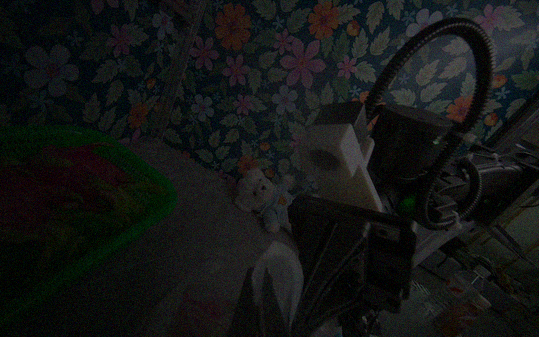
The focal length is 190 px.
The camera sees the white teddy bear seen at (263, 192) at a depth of 60.2 cm.
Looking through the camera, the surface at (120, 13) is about 40.1 cm away.
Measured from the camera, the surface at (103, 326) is 25.2 cm away.
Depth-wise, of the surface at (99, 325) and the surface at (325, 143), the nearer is the surface at (325, 143).
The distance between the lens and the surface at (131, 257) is 33.8 cm.
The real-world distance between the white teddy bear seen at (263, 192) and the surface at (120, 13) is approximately 52.8 cm.
